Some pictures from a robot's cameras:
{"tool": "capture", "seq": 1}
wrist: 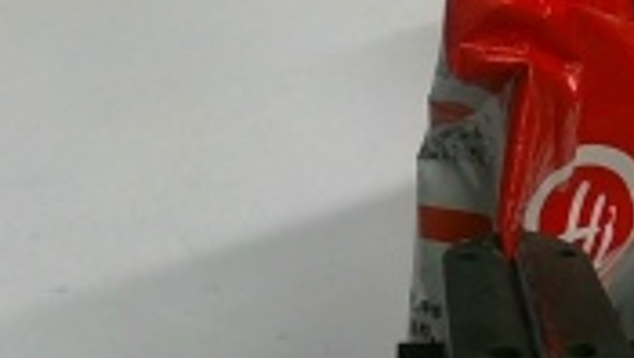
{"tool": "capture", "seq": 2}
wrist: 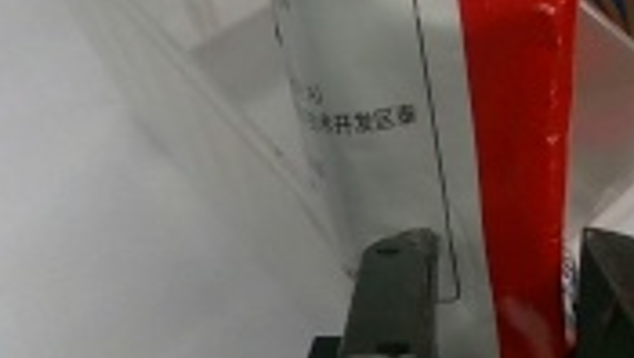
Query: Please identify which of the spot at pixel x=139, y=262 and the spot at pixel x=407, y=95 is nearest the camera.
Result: spot at pixel x=407, y=95
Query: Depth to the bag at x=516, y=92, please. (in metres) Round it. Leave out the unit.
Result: 0.09
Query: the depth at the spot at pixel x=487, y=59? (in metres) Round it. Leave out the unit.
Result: 0.09
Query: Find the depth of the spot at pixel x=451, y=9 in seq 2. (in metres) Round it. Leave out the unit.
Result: 0.09
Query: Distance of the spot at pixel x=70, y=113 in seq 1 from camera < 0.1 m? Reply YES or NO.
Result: NO
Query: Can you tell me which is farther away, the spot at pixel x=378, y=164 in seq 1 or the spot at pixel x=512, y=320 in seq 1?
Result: spot at pixel x=378, y=164 in seq 1
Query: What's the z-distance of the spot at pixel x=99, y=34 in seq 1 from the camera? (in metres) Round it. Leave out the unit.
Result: 0.38
